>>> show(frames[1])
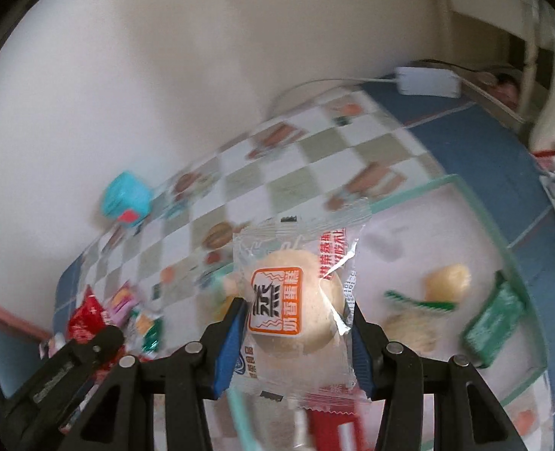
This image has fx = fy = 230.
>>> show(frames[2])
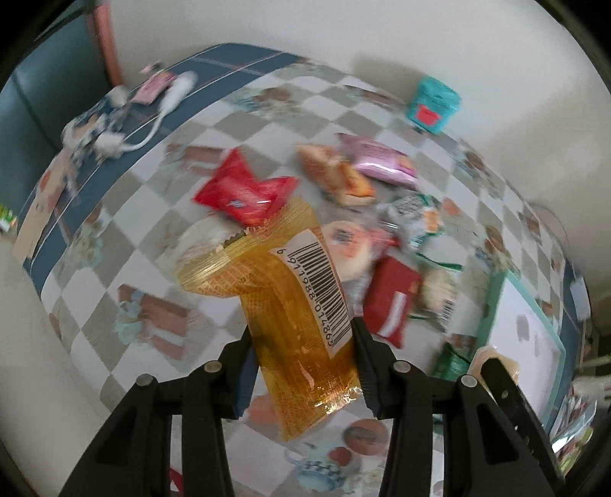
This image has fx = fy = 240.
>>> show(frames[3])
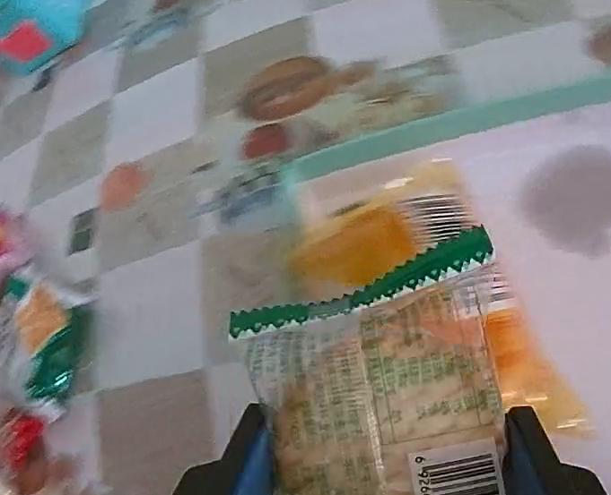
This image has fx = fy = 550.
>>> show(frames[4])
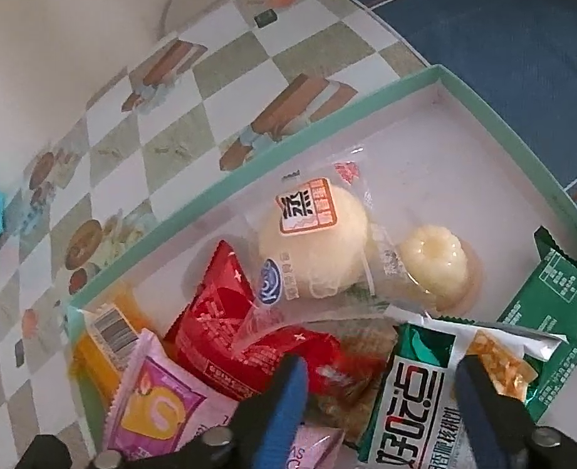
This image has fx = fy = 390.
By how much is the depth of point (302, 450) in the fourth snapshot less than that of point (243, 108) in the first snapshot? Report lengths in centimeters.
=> 26.1
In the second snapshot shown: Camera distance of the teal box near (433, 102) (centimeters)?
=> 28.3
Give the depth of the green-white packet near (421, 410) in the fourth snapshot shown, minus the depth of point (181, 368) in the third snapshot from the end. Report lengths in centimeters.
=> -6.3
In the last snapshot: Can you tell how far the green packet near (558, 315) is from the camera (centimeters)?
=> 12.8
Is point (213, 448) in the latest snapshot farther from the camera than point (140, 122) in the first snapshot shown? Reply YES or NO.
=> NO
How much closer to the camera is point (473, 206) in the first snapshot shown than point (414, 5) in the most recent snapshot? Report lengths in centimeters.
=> 9.0
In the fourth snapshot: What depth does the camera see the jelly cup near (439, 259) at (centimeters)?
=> 14.8
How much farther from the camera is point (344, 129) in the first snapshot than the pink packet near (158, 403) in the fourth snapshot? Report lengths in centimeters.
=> 18.8
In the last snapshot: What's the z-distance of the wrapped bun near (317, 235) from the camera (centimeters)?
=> 16.0
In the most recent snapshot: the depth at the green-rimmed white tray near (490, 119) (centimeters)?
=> 17.7
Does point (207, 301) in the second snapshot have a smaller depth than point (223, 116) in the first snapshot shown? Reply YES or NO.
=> YES
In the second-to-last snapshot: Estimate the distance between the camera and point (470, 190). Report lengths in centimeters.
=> 21.0
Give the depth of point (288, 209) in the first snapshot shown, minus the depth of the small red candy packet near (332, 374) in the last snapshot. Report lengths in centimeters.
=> 13.7
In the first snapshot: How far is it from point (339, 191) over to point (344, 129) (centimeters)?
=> 12.3
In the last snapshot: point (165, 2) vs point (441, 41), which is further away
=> point (165, 2)
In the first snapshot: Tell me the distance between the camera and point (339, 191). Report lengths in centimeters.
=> 27.2
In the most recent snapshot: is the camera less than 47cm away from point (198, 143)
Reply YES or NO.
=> YES
